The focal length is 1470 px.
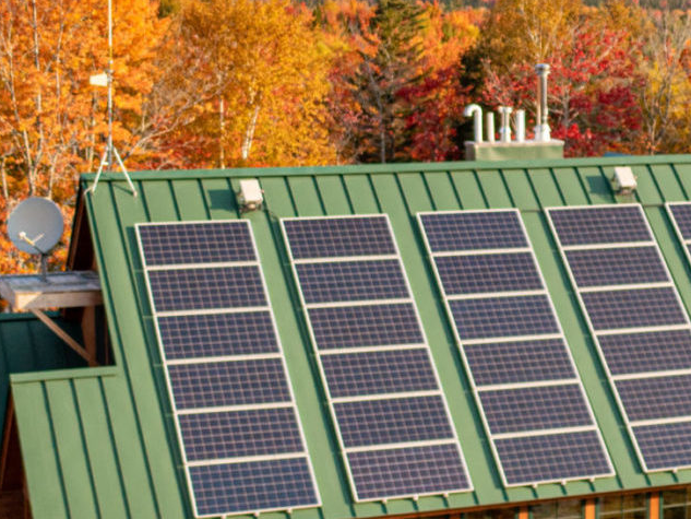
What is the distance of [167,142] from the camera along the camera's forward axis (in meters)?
38.3

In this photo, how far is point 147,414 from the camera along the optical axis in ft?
52.6

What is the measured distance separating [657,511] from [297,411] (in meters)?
4.14

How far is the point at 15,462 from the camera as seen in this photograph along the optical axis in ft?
59.7

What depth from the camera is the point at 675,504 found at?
1630 centimetres

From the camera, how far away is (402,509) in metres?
15.2

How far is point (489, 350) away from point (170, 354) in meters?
3.48

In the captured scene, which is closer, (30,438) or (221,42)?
(30,438)

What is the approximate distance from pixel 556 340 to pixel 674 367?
1437mm

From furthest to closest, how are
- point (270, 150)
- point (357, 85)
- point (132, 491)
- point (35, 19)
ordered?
point (357, 85), point (270, 150), point (35, 19), point (132, 491)

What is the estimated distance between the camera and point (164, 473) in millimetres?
15500

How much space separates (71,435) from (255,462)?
5.99ft

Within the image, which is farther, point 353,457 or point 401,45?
point 401,45

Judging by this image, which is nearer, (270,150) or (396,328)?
(396,328)

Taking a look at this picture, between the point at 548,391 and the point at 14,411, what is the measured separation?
555 centimetres

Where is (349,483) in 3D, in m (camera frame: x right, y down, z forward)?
(0.06, 2.30, 15.41)

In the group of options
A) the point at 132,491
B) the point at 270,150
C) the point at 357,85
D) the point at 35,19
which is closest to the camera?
the point at 132,491

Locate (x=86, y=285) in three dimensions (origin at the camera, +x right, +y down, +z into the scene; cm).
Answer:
(-284, 31, 1776)

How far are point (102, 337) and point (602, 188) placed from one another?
643 centimetres

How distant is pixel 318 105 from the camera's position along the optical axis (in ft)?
164

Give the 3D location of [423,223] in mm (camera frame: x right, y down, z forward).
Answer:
(961, -443, 18292)

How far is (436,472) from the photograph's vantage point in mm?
15569

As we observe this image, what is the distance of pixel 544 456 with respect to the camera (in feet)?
52.0
